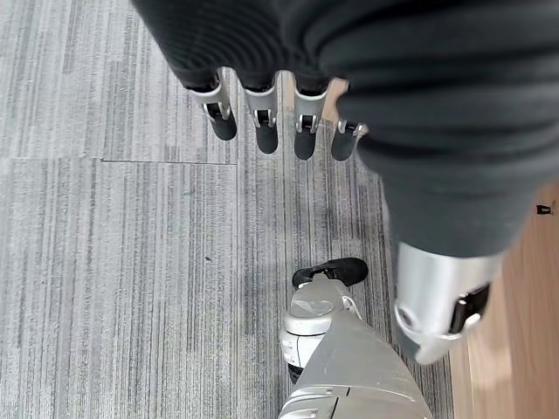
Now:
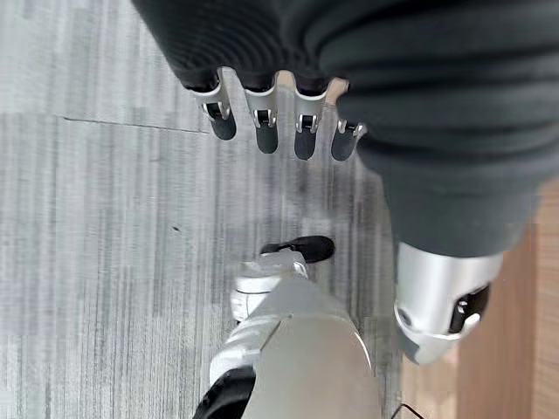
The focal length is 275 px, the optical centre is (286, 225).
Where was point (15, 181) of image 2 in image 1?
[54, 221]
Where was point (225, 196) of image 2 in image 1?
[254, 224]
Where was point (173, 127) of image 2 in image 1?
[203, 161]
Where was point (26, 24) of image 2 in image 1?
[66, 77]
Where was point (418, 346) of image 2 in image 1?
on the gripper
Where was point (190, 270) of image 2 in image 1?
[223, 300]
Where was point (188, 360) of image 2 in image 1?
[224, 398]
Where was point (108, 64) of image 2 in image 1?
[142, 108]
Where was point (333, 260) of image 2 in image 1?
[367, 282]
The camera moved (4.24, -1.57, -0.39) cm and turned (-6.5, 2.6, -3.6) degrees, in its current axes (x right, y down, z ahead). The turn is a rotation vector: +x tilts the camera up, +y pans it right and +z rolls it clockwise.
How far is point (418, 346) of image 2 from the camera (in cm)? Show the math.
In image 1: it moves with the camera, so can't triangulate
Depth by eye ≈ 9.2 cm
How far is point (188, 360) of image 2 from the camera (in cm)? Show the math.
In image 1: (224, 398)
Lens distortion: small
Without the rotation = (224, 398) rotated by (6.5, -2.6, 3.6) degrees = (206, 355)
Parallax in x = 206 − 188 = 18 px
Pixels from centre = 206 − 286 = -80 px
Depth = (focal length × move right − pixels from centre × move ahead) / parallax = (275 × 4.24 − (-80) × (-0.39)) / 18 = (1166 − 31.2) / 18 = 1134.8 / 18 = 63.0 cm
